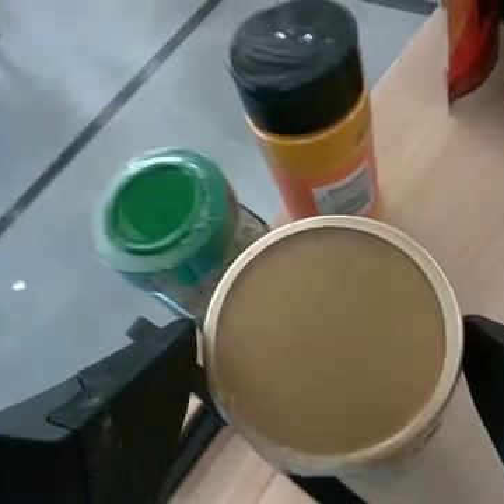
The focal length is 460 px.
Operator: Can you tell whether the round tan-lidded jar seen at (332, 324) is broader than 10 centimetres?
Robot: no
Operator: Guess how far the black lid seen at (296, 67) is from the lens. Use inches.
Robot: That's 5.6 inches.
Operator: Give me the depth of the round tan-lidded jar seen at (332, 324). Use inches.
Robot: Roughly 3.9 inches.
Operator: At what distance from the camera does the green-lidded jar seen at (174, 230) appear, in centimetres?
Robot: The green-lidded jar seen at (174, 230) sits about 13.1 centimetres away.
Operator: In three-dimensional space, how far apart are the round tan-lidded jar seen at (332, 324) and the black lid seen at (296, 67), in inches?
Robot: Around 3.4 inches, point to point.
